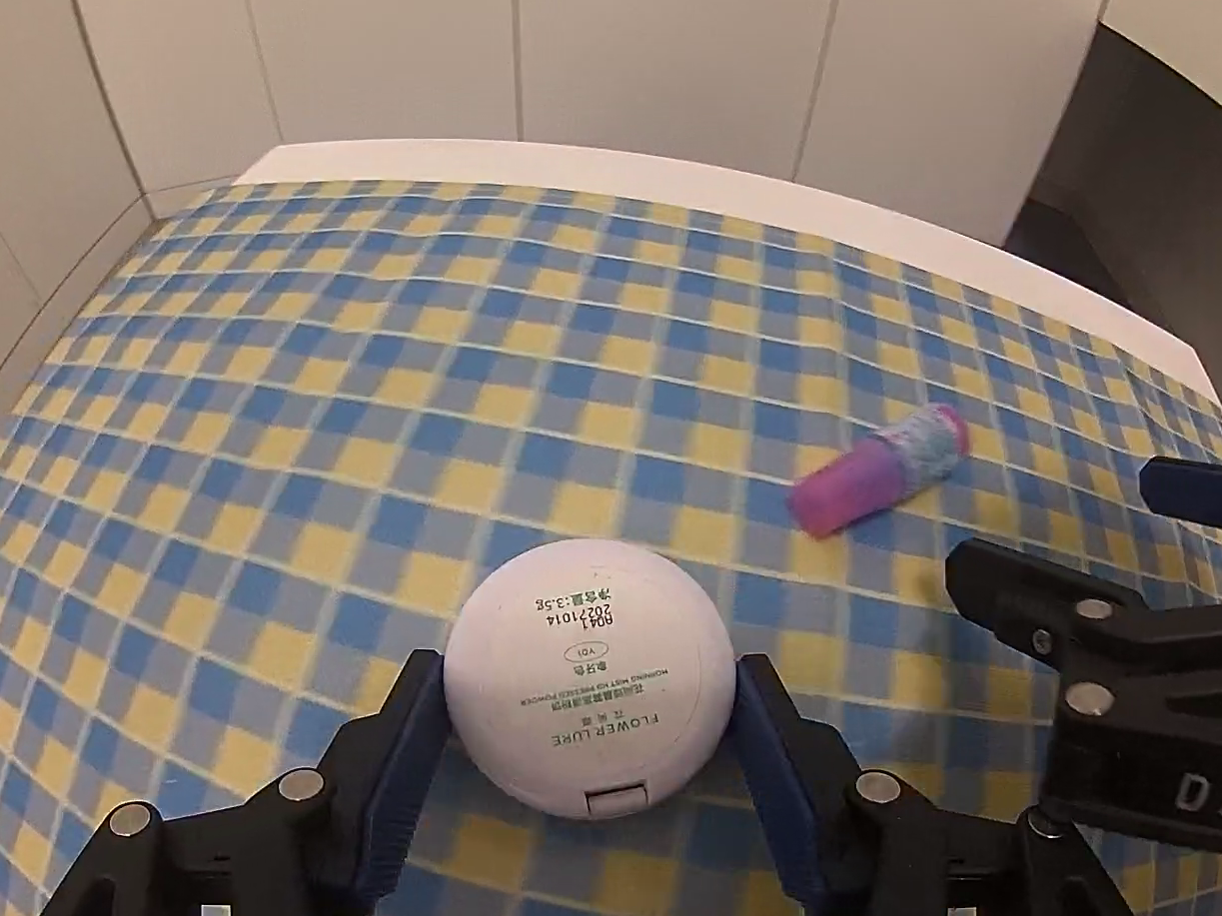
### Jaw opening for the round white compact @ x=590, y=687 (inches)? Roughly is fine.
2 in

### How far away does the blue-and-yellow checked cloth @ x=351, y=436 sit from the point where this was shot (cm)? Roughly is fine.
Somewhere near 16 cm.

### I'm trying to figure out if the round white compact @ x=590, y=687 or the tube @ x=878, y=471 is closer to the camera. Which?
I'd say the round white compact.

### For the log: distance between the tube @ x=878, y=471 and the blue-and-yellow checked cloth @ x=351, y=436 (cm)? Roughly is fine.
Best guess: 14 cm.

